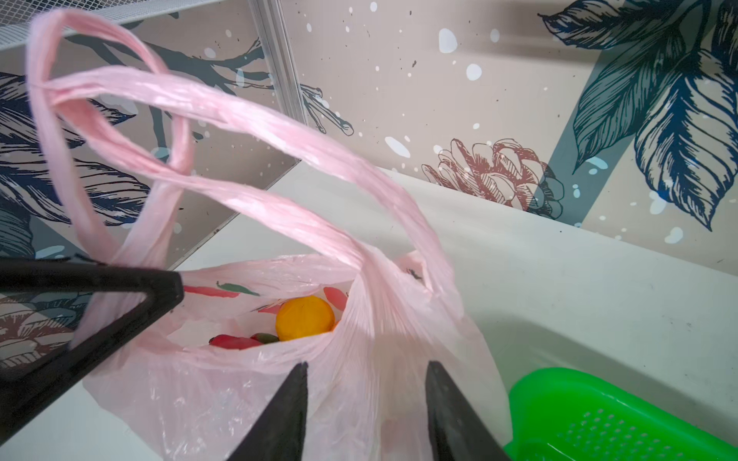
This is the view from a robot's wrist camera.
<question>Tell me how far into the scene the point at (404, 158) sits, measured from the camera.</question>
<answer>22.8 inches</answer>
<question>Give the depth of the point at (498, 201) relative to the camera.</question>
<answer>20.6 inches</answer>
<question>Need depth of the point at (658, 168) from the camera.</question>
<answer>14.6 inches</answer>
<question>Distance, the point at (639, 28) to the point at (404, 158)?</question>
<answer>14.6 inches</answer>
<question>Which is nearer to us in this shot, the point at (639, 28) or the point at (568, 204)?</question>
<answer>the point at (639, 28)</answer>
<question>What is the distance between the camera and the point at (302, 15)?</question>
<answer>19.5 inches</answer>
